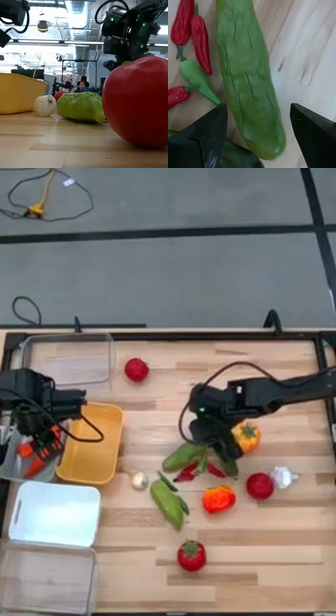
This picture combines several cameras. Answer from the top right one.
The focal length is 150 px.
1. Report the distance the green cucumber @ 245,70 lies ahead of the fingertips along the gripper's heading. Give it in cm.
approximately 2.0cm
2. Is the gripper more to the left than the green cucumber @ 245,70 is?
no
